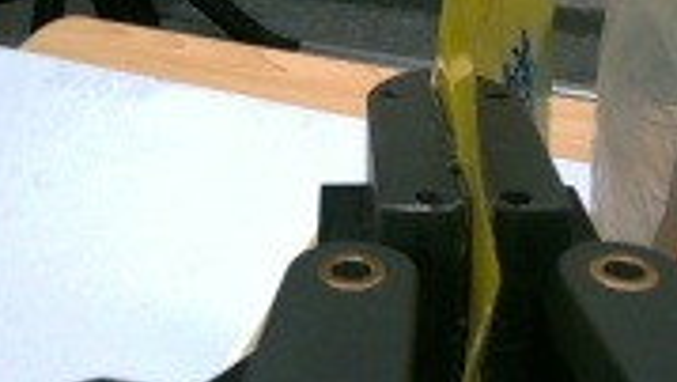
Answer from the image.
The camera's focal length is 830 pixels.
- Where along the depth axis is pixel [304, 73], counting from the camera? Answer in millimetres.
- Its depth is about 496 mm.
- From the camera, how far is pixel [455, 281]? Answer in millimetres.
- Around 83 mm.
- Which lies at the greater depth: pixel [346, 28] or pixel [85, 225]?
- Pixel [346, 28], it's more distant.
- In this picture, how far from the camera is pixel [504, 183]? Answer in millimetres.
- Around 84 mm.
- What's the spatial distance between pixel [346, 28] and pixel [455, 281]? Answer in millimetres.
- 1504 mm
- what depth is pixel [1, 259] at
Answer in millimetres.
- Approximately 424 mm.
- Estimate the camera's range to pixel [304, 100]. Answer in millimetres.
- Pixel [304, 100] sits about 471 mm away.
